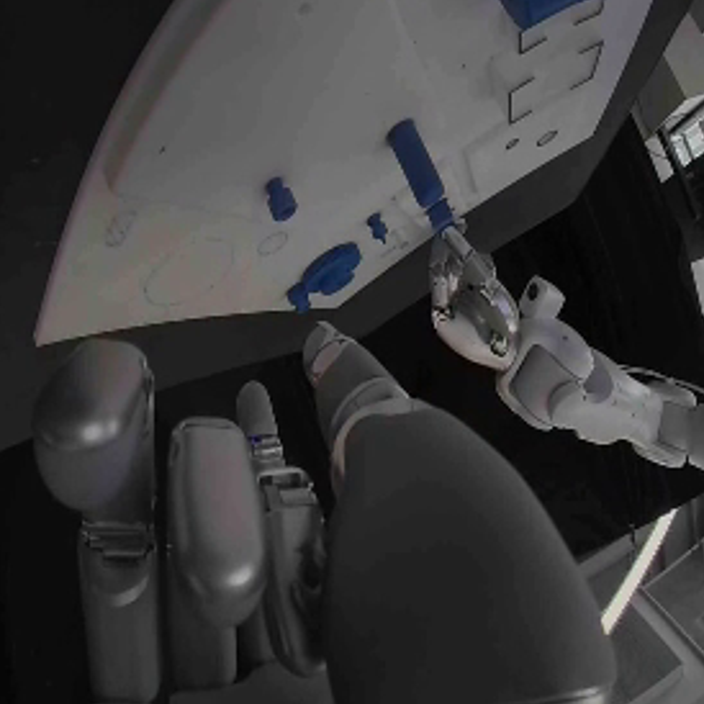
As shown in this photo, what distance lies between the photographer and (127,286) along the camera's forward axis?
179 mm

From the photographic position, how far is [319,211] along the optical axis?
0.706 ft

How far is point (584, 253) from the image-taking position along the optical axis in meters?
1.29

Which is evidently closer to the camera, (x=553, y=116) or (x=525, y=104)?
(x=525, y=104)

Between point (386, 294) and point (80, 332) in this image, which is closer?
point (80, 332)

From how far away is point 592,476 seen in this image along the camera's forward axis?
3.772ft

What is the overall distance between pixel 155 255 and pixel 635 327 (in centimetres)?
173.6

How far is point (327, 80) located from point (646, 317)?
5.636 feet

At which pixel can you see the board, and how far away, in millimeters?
(229,142), 126 millimeters

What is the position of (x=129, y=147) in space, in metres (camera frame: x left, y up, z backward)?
(0.076, 0.061, -0.102)

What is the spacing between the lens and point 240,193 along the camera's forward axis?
157mm

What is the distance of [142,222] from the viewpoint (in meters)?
0.15

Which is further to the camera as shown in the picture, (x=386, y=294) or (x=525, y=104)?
(x=386, y=294)

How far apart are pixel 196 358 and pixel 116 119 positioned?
0.29 metres

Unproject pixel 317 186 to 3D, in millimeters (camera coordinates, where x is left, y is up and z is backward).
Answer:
(19, 75, -189)

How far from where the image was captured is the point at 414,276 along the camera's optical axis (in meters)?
0.60

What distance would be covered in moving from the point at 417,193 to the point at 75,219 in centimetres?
16.2

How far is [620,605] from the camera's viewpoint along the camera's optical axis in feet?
3.68
